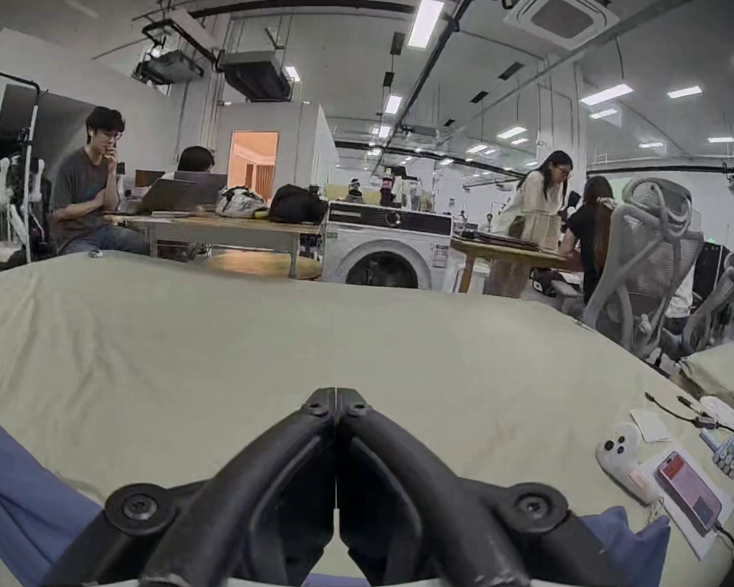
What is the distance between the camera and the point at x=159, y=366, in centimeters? Maybe 33.9 centimeters.
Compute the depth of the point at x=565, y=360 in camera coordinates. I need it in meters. Around 0.547 meters.
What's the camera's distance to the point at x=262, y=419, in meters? Somewhere near 0.304 meters.
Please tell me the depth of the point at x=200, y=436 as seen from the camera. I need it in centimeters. Roughly 25.3 centimeters.
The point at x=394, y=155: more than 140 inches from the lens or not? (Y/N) Y
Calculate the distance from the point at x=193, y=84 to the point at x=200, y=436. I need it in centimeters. ~674.8 centimeters
